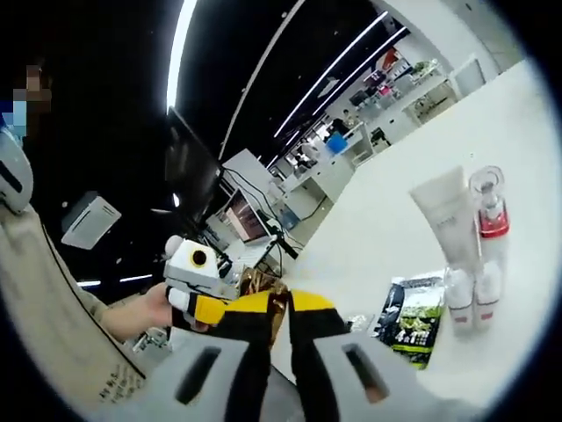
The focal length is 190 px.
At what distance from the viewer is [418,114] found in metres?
2.747

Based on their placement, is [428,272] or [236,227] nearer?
[428,272]

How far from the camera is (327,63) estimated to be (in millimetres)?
3306

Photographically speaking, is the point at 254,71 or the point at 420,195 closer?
the point at 420,195

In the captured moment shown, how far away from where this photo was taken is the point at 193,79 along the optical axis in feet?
5.862

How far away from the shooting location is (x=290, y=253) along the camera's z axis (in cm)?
91.1

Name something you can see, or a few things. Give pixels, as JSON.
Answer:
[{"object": "white tube", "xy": [443, 215]}, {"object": "small red-capped bottles", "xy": [487, 220]}]

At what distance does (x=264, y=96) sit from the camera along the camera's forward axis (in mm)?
3397

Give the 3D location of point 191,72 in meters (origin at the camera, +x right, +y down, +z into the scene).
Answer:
(-1.112, -1.732, 1.649)

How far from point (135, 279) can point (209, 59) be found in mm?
4978

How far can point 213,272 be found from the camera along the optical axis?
0.258 metres

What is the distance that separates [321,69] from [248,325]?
493.6cm

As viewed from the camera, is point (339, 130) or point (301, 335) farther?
point (339, 130)

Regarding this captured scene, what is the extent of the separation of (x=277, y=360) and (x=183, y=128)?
75.1cm

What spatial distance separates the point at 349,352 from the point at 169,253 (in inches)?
10.79

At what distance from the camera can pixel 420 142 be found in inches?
23.88

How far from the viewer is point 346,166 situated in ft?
8.389

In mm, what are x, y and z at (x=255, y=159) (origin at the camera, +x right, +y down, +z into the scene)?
(-655, -1368, 4875)
